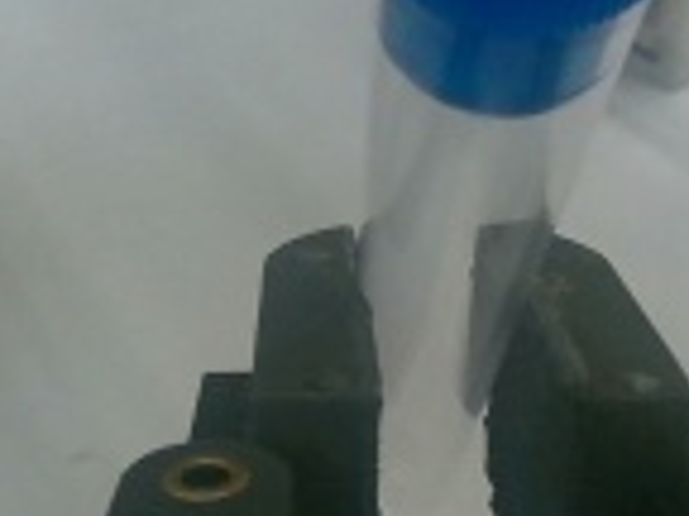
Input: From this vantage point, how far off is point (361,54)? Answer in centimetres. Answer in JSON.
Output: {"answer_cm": 28.8}
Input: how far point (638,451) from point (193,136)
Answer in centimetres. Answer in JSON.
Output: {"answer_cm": 21.1}
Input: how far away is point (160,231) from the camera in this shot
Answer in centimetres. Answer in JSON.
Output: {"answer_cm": 25.3}
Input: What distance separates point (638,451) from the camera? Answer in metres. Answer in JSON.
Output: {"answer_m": 0.077}
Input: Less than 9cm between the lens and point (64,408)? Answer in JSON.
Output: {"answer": false}
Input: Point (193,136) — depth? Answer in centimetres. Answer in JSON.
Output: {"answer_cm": 27.4}
